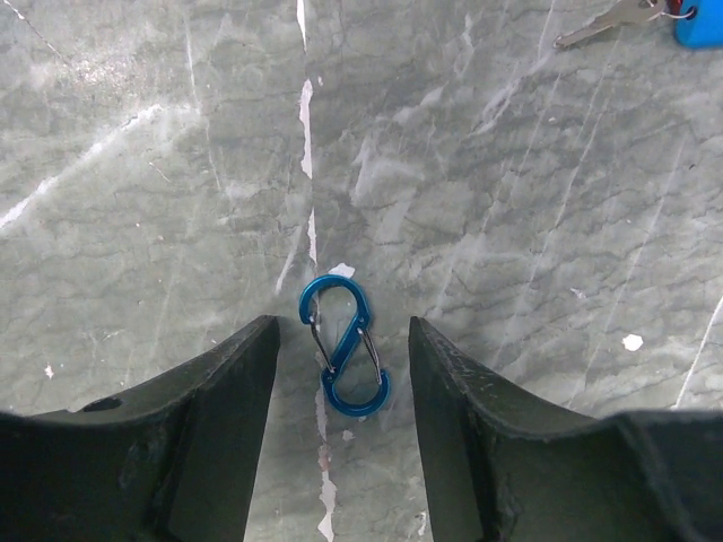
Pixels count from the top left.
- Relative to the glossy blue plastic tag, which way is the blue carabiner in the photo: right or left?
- Left
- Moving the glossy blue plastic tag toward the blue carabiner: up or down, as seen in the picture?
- Down
